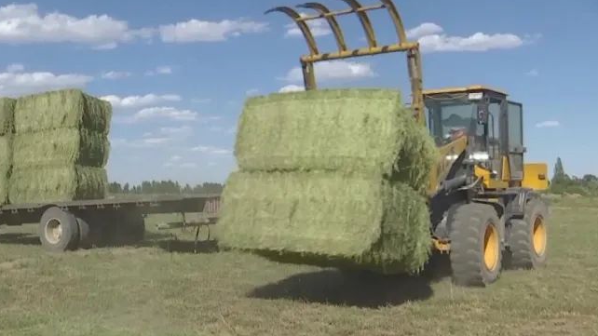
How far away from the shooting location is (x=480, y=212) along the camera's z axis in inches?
393

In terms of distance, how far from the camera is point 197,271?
11816 millimetres

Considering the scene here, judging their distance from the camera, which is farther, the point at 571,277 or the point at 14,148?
the point at 14,148

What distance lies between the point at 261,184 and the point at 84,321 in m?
2.37

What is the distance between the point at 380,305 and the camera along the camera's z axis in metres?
8.78

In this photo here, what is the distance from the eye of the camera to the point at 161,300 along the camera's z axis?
29.9 feet

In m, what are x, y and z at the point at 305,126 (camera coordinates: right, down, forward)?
(0.06, -0.46, 8.46)

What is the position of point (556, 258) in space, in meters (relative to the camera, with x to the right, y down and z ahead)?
(4.45, 1.56, 13.98)

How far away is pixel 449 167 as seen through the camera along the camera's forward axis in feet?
33.2

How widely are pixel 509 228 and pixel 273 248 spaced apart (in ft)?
16.7

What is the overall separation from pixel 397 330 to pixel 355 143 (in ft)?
6.42

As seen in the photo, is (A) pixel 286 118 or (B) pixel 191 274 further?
(B) pixel 191 274

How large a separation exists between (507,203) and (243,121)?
5.12 m

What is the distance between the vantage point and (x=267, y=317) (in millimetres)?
7959

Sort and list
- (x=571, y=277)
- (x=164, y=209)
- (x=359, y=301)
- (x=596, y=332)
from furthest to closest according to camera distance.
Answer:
(x=164, y=209) → (x=571, y=277) → (x=359, y=301) → (x=596, y=332)

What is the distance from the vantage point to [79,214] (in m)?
16.2

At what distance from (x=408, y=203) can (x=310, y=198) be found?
1.06 metres

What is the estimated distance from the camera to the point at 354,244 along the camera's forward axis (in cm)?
791

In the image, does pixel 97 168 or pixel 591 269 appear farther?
pixel 97 168

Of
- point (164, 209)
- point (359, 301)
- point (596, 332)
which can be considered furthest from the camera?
point (164, 209)

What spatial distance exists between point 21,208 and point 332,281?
29.2 feet

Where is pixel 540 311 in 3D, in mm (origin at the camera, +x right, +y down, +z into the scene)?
(2495, 1485, 8354)

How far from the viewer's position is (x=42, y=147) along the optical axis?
16.6m
